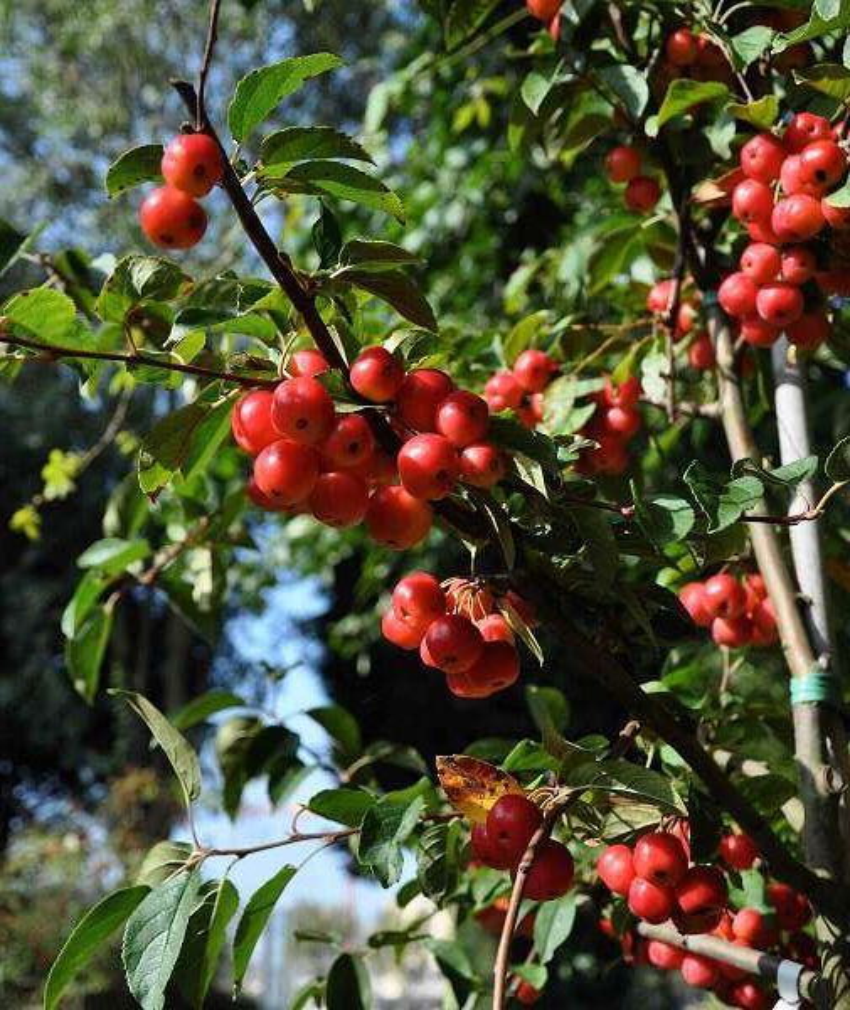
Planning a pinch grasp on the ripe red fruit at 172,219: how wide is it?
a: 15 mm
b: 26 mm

b: 26 mm

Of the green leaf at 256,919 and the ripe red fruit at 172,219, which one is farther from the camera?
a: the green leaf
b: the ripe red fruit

a: the green leaf

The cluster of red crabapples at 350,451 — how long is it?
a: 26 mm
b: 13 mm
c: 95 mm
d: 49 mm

c: 95 mm

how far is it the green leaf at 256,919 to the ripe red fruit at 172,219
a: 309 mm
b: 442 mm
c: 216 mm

a: 309 mm

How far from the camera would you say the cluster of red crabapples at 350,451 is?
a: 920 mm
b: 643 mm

b: 643 mm

